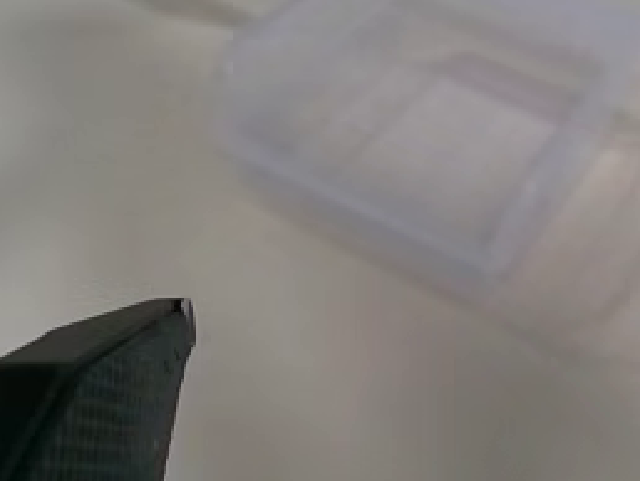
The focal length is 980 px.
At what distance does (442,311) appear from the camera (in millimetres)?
273

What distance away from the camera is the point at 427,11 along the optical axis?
35.9 cm

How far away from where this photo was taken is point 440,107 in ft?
1.106

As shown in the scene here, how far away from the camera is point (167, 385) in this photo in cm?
9.8

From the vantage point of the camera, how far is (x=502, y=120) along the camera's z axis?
333 millimetres

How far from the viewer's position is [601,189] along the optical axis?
31.1cm

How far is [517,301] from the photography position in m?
0.275

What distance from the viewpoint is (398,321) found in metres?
0.270
